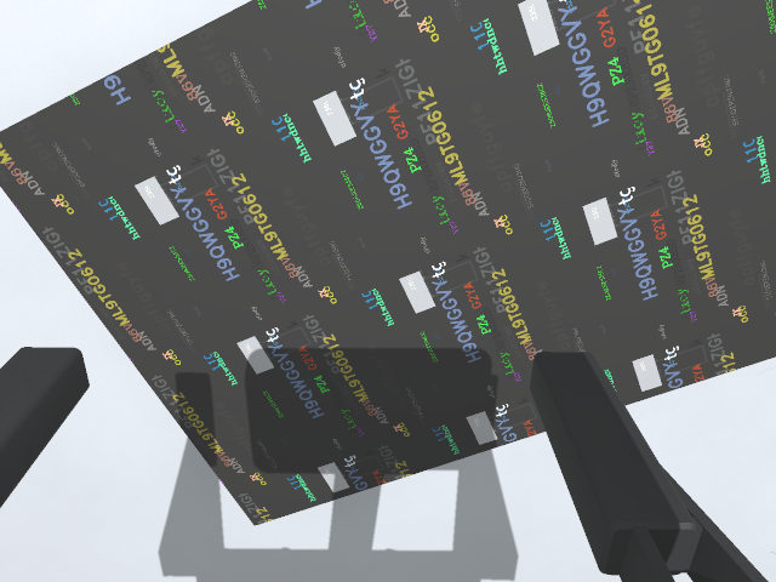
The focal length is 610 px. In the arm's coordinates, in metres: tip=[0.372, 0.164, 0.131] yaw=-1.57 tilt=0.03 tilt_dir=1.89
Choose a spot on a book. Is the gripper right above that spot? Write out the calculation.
Book: pixel (414, 221)
Spot straight below the gripper: (344, 225)
Offset right in the image ~ 0.018 m
Offset up in the image ~ 0.002 m
Image right, in the arm's axes = (cos(yaw), sin(yaw)) = (cos(-1.57), sin(-1.57)) = (0.001, -1.000)
Image up, in the arm's axes = (-sin(yaw), cos(yaw)) = (1.000, 0.001)
Move = offset right * image right + offset up * image up = 0.018 * (0.001, -1.000) + 0.002 * (1.000, 0.001) = (0.002, -0.018) m
New position = tip + move = (0.372, 0.164) + (0.002, -0.018) = (0.374, 0.146) m
Distance to move = sqrt(0.002**2 + (-0.018)**2) = 0.018 m
Lined up (within 0.02 m)? 0.018 < 0.02, so yes
